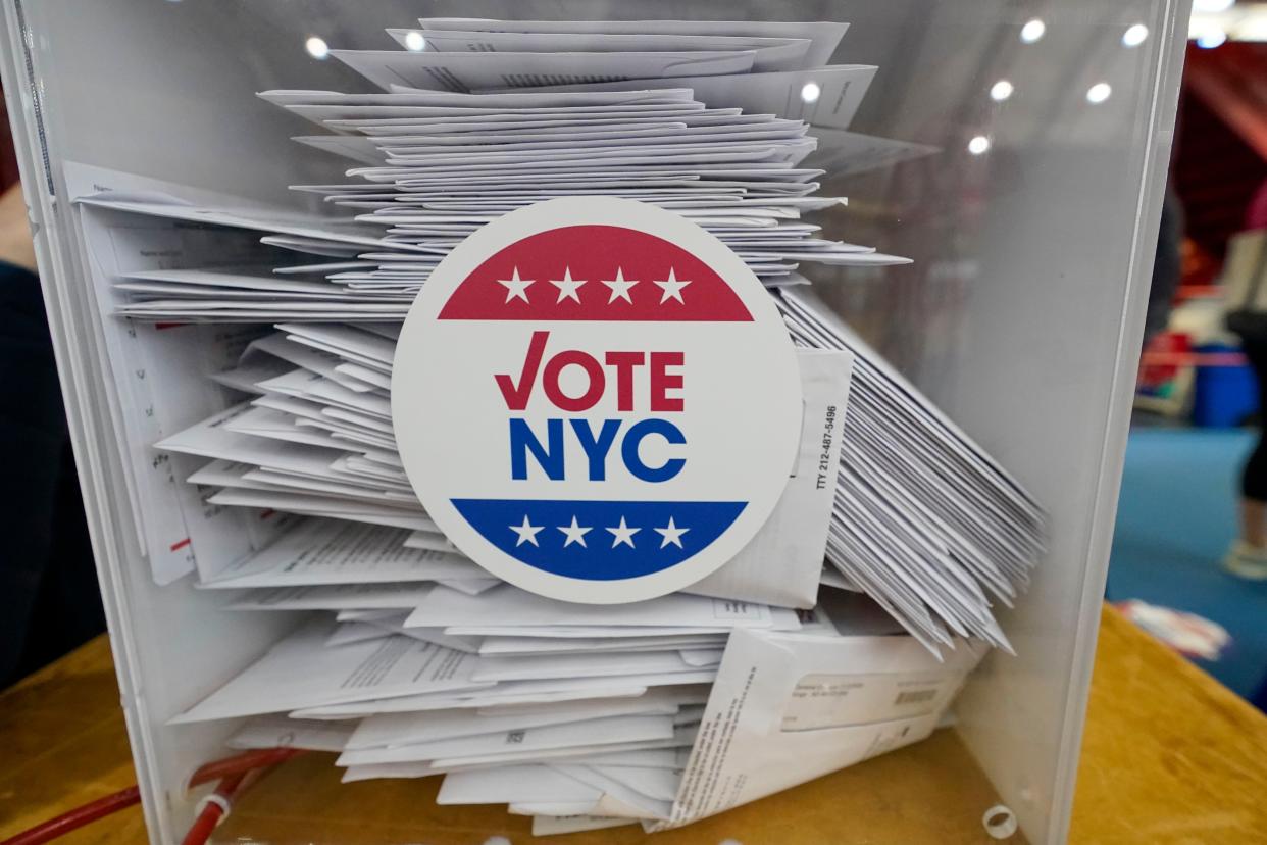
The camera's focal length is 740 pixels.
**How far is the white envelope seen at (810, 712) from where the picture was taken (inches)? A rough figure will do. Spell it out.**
sixteen inches

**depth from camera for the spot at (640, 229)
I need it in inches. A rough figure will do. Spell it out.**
fourteen inches

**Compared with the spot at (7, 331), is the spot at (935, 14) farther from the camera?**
no

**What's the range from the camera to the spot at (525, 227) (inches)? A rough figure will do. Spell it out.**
fourteen inches

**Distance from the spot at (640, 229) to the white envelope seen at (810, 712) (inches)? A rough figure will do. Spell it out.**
ten inches

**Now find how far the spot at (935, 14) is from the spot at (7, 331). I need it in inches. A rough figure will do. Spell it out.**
twenty-one inches

